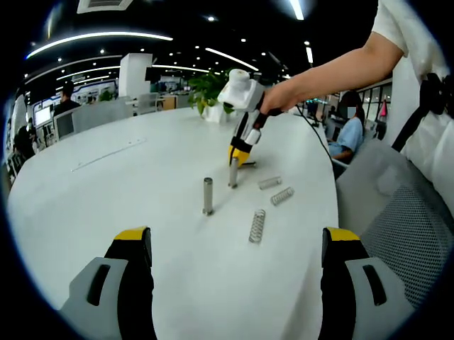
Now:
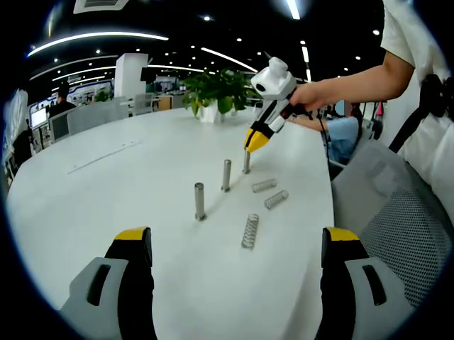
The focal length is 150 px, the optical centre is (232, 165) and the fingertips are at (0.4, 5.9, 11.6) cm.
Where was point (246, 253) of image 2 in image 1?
[253, 249]
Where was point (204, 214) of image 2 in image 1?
[212, 209]
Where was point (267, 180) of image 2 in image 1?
[272, 178]
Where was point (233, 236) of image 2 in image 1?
[240, 231]
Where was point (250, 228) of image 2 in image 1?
[257, 223]
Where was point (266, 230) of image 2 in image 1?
[272, 226]
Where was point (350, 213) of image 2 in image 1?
[354, 212]
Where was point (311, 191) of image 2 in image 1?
[316, 189]
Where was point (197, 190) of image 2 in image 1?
[206, 184]
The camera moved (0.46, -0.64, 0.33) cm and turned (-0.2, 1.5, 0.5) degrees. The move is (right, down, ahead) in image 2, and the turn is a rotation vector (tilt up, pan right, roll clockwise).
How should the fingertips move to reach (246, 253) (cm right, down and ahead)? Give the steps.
In image 1: (253, 249)
Lens distortion: too large to triangulate
Depth by eye ≈ 15.9 cm
Right of the camera ≈ 1.6 cm
Down from the camera ≈ 10.7 cm
Offset = (right, down, depth) - fingertips = (1.6, 10.7, 15.9) - (0.4, 5.9, 11.6) = (1.2, 4.8, 4.3) cm
Between the fingers? no
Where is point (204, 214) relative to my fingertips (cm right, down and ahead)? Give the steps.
In image 1: (212, 209)
Lens distortion: small
With the camera's turn undone = (212, 209) rotated by (0.2, -1.5, -0.5) degrees = (208, 209)
Shift in y = 209 - 214 = -5 px, too small to triangulate
Depth by eye ≈ 20.3 cm
Right of the camera ≈ -4.0 cm
Down from the camera ≈ 6.9 cm
Offset = (right, down, depth) - fingertips = (-4.0, 6.9, 20.3) - (0.4, 5.9, 11.6) = (-4.4, 1.0, 8.7) cm
Between the fingers? no
